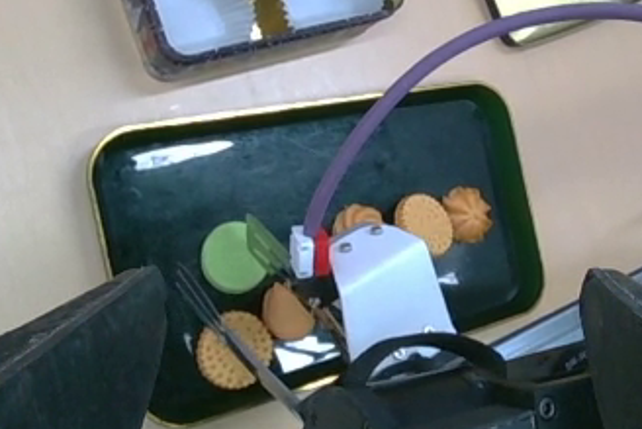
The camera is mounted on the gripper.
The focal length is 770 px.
Swinging the camera to the left, is the black tray at [169, 179] lost from view earlier or later than the middle of the current shot? Answer: later
If the orange cookie at [421, 216] were pushed to the right in the image, would it end up nearer the photo's centre? Answer: no
